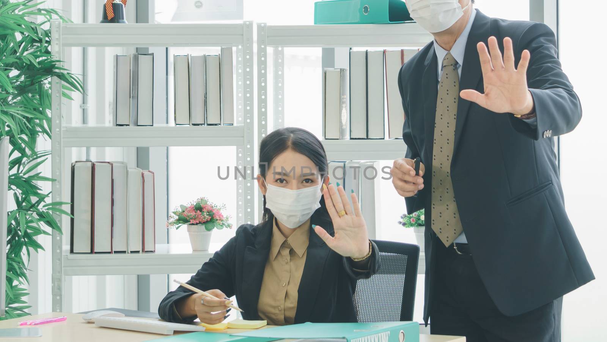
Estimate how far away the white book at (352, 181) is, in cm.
206.6
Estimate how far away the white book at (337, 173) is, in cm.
206.8
